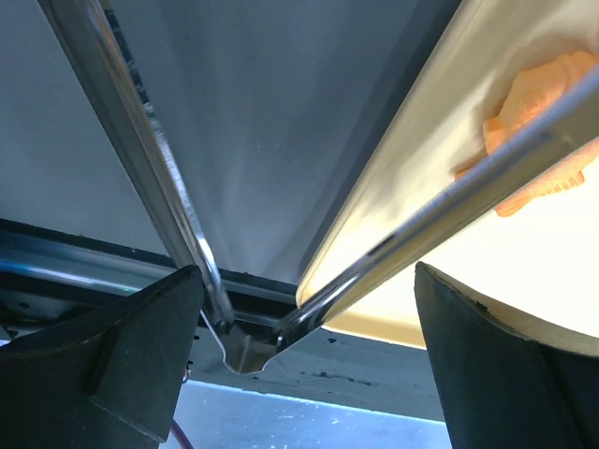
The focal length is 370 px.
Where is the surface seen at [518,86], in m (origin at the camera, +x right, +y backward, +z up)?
(0.064, -0.109, 0.042)

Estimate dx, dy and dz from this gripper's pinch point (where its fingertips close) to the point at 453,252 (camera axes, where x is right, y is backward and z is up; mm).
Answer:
(70, -24, 6)

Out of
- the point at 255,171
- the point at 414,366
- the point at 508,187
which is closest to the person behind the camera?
the point at 508,187

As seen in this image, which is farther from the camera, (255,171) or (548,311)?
(548,311)

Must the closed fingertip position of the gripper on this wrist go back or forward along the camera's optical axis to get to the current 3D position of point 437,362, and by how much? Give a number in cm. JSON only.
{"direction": "back", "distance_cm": 2.8}

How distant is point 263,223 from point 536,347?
0.121 meters

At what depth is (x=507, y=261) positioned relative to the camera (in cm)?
17.7

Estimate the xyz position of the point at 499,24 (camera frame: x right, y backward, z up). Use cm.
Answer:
(5.4, -10.1, 5.6)

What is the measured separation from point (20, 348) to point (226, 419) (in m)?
0.354

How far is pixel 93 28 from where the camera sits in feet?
0.304

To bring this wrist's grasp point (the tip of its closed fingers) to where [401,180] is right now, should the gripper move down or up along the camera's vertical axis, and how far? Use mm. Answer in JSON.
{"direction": "up", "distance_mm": 37}

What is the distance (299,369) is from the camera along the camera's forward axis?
0.275 meters

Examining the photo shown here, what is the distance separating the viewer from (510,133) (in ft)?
0.362

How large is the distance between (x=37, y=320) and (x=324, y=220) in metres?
0.200

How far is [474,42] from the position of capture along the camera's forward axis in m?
0.104

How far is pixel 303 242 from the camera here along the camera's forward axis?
0.178 meters

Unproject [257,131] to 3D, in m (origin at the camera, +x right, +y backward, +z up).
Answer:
(-0.017, -0.133, 0.034)

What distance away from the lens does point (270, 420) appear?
366 millimetres

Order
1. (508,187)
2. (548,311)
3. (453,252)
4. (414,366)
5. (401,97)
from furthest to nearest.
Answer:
1. (414,366)
2. (548,311)
3. (453,252)
4. (401,97)
5. (508,187)

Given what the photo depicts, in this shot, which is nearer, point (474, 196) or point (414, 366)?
point (474, 196)

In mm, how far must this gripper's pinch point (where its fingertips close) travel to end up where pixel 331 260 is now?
35

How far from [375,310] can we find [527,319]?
0.424 feet

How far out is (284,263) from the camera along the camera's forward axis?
19.0cm

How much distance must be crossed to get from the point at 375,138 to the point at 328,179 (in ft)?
0.084

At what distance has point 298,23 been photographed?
0.106 m

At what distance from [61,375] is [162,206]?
7.5 cm

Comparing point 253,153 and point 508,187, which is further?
point 253,153
